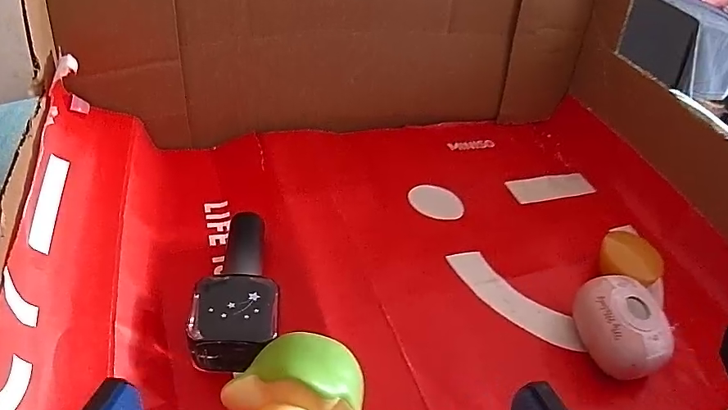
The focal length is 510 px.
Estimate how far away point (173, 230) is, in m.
0.243
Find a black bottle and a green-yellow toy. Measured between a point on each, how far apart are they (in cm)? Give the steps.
Black bottle: pixel (234, 307), depth ≈ 18.7 cm
Green-yellow toy: pixel (302, 392), depth ≈ 14.8 cm
Gap across the image ≈ 3.4 cm
Depth gap = 18.7 − 14.8 = 3.9 cm
Straight-line distance = √(gap across the image² + depth gap²) = √(3.4² + 3.9²) = 5.2 cm
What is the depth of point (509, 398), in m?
0.185
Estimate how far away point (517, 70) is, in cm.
31.6
